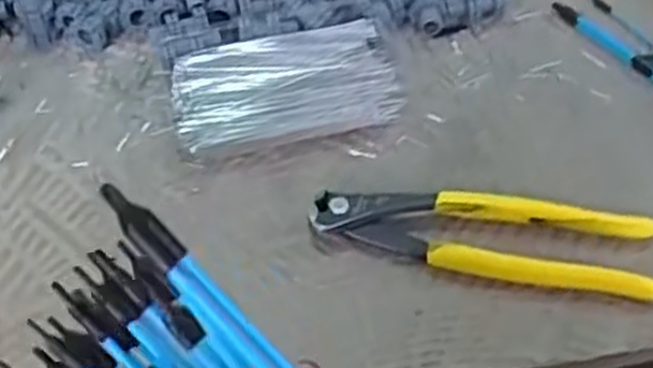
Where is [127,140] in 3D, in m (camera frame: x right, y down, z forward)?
(-0.116, -0.026, 0.472)

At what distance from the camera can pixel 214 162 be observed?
1.505 feet

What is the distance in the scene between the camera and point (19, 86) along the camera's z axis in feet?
1.687

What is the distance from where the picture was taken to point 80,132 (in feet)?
1.585

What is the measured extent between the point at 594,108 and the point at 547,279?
13.2cm

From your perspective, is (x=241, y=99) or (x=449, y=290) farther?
(x=241, y=99)

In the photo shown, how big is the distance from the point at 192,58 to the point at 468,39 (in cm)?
17.2

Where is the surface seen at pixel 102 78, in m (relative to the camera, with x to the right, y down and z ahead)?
(-0.142, -0.066, 0.514)

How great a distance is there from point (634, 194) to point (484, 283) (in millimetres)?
106

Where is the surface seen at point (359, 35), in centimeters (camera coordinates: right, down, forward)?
(2.0, -9.0, 50.2)

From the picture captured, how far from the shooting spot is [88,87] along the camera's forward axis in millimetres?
512

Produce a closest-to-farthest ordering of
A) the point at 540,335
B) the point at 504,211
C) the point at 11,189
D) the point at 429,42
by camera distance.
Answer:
the point at 540,335 < the point at 504,211 < the point at 11,189 < the point at 429,42

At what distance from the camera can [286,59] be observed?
0.497m

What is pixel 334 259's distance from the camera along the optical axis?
0.410 meters

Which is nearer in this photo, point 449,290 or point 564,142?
point 449,290

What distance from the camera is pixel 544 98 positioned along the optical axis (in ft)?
1.581

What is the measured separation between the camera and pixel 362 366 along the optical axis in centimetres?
37.0

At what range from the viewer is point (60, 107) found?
49.9 cm

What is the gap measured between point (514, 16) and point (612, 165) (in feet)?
0.425

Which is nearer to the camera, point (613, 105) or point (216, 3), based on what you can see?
point (613, 105)

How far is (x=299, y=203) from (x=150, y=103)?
0.407 ft

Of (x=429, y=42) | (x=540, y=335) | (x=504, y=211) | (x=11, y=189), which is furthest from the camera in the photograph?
(x=429, y=42)

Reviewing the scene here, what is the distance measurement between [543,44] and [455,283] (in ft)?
0.626
